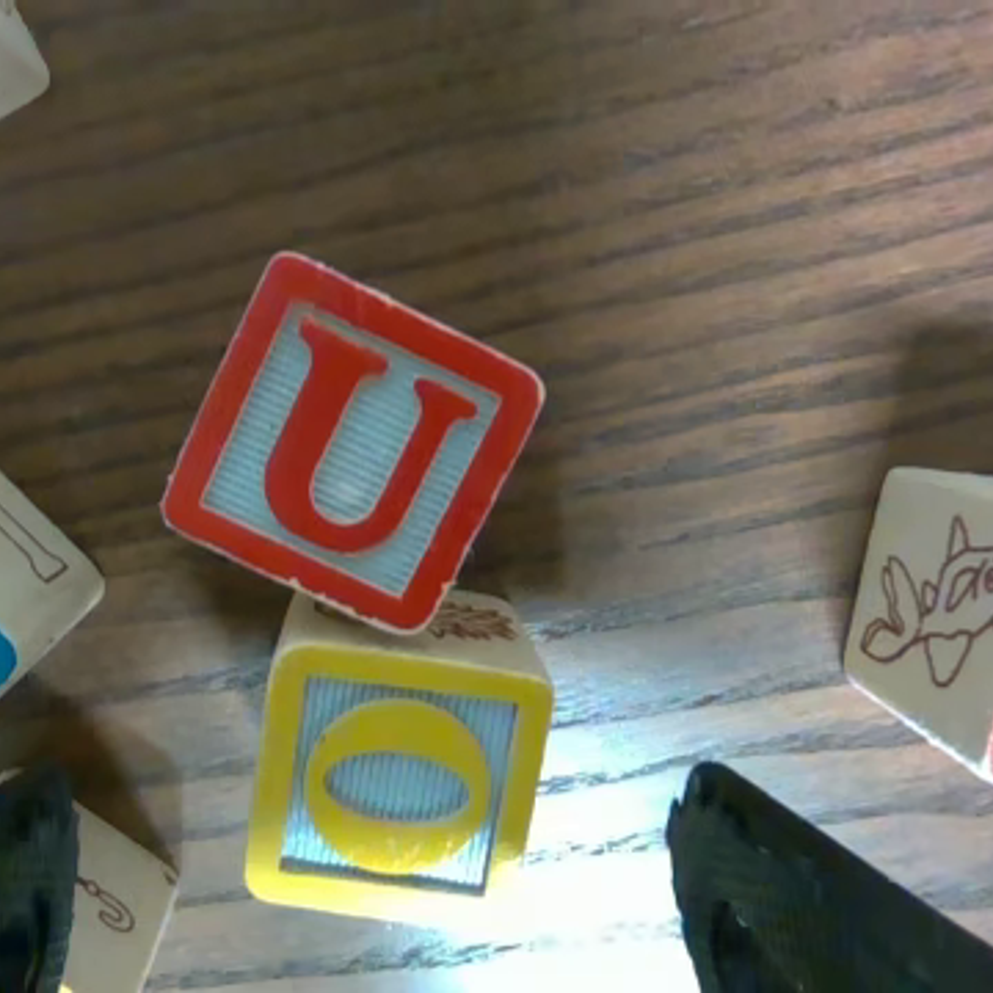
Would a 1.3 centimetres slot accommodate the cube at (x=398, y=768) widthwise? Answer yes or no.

No.

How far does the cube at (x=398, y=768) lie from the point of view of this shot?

0.094 metres.

